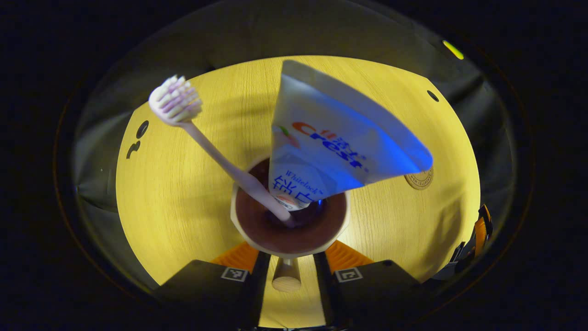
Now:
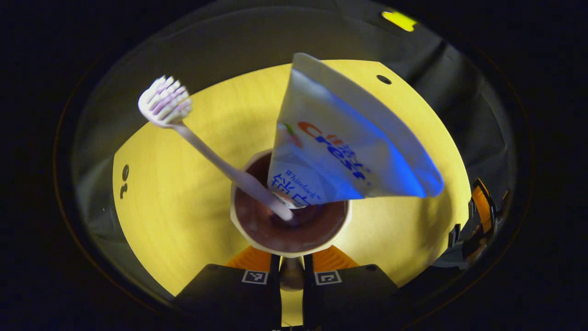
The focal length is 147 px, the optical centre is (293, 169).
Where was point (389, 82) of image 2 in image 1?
[437, 99]
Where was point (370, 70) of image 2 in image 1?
[423, 84]
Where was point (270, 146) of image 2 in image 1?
hidden
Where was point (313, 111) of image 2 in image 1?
on the gripper
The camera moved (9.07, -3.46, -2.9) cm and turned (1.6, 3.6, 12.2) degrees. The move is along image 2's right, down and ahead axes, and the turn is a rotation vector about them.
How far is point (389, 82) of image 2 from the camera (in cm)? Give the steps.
Same point in image 1: (437, 99)
Lens distortion: too large to triangulate
Estimated depth ≈ 31.6 cm
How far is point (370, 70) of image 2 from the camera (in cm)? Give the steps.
Same point in image 1: (423, 84)
Lens distortion: too large to triangulate
Estimated depth ≈ 32.8 cm
